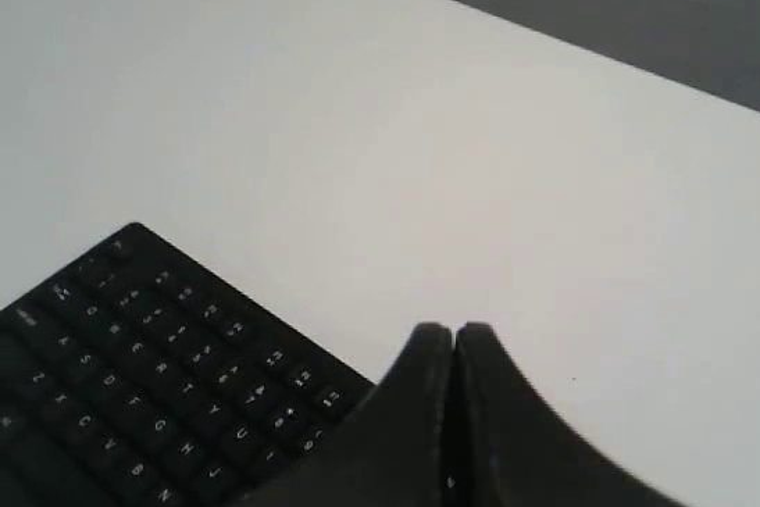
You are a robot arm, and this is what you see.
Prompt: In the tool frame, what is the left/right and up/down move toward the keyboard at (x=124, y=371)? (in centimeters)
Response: 15.4 left, then 11.3 down

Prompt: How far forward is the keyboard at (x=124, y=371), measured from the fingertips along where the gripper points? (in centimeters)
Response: 18.7

